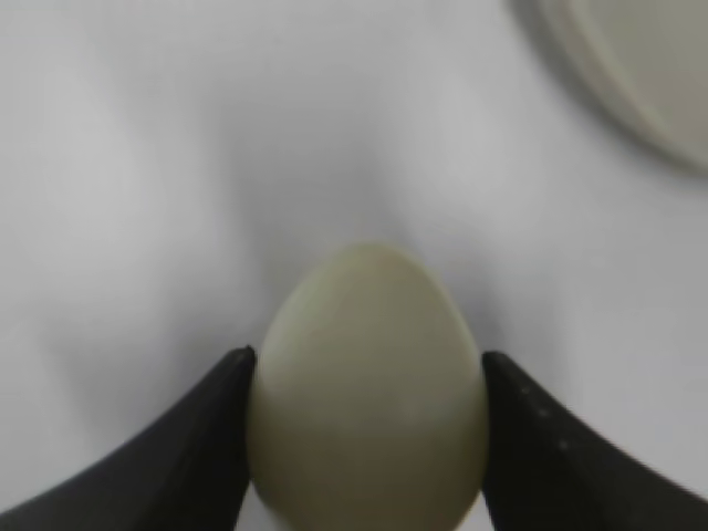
How far is the point at column 414, row 218 from where the picture was taken? Use millimetres. No need to be exact. Don't use digits.
One hundred seventy-two millimetres.
If I'm looking through this camera, how far away is the point at column 40, row 318? Use millimetres. No need to be exact. Don't use digits.
One hundred fifty-five millimetres.
The egg at column 371, row 388 from the point at column 533, row 468, distance? Use millimetres. No need to be exact. Don't use digits.
Twenty-nine millimetres.
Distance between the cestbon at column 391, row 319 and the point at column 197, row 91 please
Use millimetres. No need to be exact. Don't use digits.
No cestbon in view.
